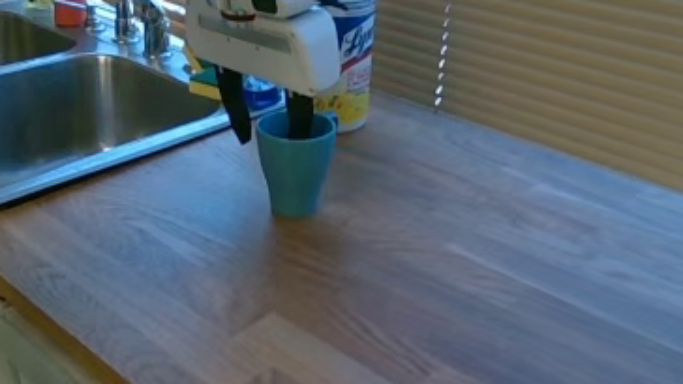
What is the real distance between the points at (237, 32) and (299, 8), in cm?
10.7
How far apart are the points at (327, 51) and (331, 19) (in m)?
0.029
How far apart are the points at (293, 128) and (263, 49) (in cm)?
8.5
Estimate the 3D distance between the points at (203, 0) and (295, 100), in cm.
14.2
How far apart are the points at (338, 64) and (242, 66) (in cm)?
11.2
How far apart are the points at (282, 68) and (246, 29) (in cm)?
5.7
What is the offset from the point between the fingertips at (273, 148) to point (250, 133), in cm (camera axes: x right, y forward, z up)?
-2.6, 2.4, 2.0
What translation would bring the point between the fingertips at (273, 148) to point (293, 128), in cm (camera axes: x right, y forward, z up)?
2.1, -6.5, 1.3
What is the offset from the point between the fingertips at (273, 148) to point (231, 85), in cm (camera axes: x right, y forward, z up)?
-4.4, -1.9, 6.6
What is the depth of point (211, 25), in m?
0.768
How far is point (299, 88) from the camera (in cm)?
70.7
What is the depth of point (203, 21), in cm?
77.5
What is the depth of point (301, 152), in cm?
77.8
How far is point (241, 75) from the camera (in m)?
0.802
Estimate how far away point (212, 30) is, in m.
0.766
